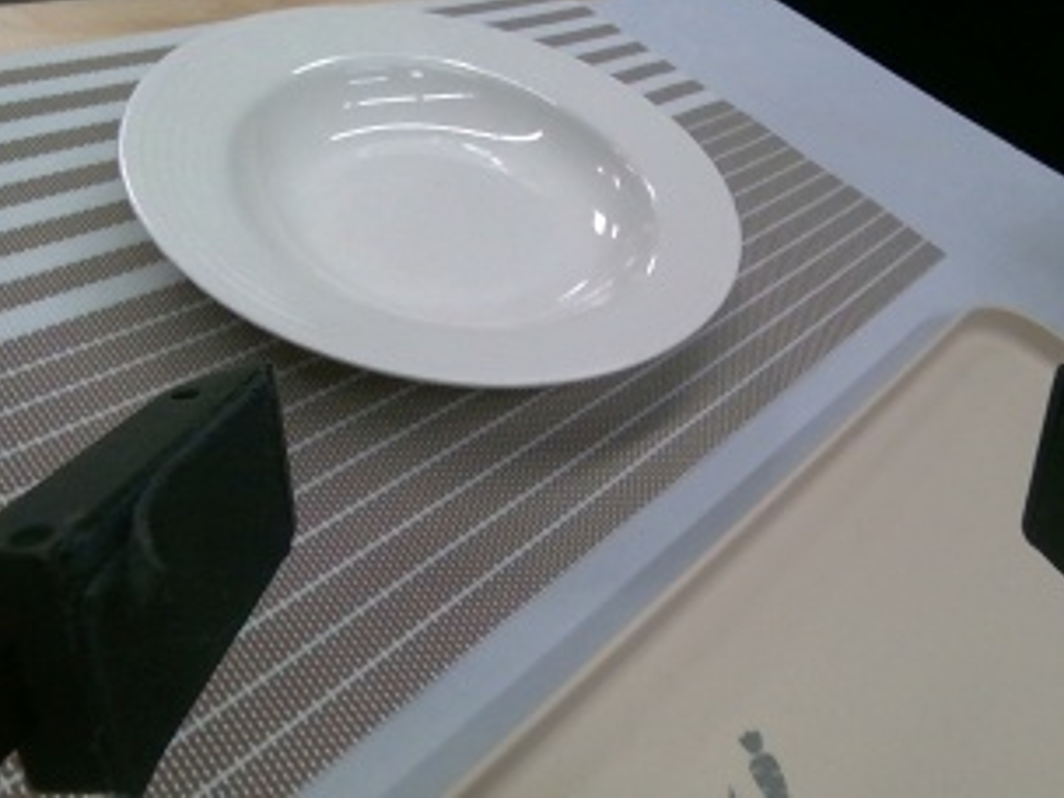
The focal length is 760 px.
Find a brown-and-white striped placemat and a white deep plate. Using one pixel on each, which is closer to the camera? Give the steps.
Brown-and-white striped placemat: at (22, 320), depth ≈ 22.0 cm
White deep plate: at (421, 194), depth ≈ 29.7 cm
Depths: 22.0 < 29.7
Answer: brown-and-white striped placemat
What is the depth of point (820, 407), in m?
0.29
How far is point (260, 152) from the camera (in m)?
0.27
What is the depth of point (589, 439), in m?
0.25
